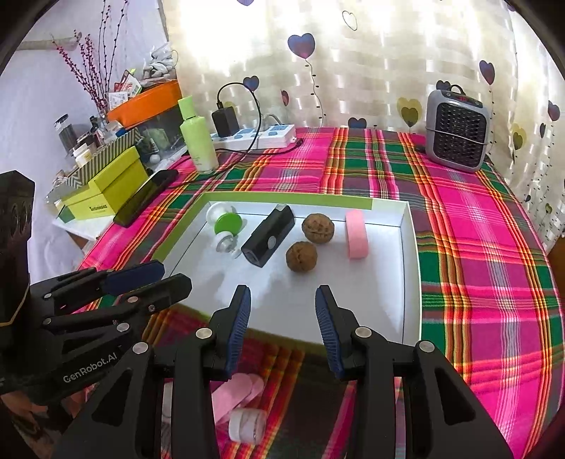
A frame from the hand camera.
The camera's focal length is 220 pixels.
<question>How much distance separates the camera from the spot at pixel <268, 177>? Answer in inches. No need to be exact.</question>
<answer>13</answer>
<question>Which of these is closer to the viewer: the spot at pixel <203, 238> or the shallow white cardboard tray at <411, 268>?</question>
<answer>shallow white cardboard tray at <411, 268></answer>
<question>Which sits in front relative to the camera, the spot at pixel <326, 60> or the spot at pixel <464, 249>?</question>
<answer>spot at pixel <464, 249></answer>
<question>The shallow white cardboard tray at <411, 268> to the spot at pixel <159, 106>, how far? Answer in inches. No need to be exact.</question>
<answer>25</answer>
